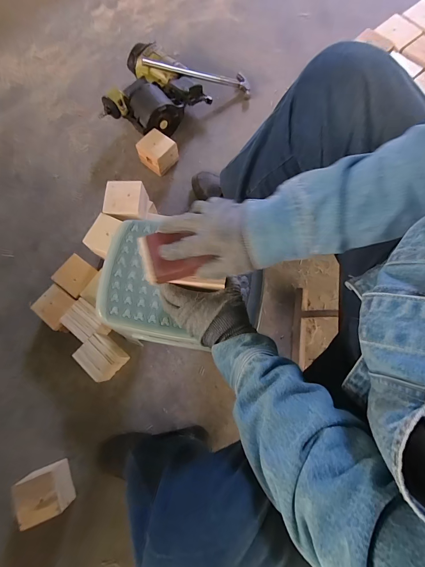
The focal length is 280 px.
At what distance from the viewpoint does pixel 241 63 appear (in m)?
1.041

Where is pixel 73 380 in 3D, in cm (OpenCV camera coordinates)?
(-39.8, 27.9, 80.9)

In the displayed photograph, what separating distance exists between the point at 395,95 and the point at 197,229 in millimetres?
327

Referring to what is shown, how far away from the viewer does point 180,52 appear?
1.037 metres

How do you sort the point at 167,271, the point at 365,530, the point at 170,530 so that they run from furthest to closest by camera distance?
the point at 167,271, the point at 170,530, the point at 365,530

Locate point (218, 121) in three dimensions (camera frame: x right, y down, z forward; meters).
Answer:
(0.021, -0.564, 0.984)

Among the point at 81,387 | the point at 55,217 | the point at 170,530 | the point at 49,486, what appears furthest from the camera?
the point at 55,217

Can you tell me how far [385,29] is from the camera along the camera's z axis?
763 mm

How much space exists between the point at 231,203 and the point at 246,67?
945 mm

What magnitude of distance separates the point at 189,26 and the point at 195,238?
1211 millimetres

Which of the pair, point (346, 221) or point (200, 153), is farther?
point (200, 153)

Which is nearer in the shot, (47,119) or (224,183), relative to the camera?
(224,183)

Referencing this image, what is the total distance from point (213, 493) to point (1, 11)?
1686 millimetres

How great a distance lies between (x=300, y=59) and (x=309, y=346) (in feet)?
3.574

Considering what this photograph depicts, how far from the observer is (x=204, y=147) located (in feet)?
3.203

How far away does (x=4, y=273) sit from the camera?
2.860ft

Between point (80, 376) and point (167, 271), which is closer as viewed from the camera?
point (167, 271)

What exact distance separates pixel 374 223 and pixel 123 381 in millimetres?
725

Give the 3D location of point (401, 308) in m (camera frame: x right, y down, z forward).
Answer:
(0.153, 0.020, 0.229)

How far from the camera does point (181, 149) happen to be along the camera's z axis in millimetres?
958

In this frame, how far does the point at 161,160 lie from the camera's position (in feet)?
2.953

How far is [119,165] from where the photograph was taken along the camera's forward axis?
0.946 metres

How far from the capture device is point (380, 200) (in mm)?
309
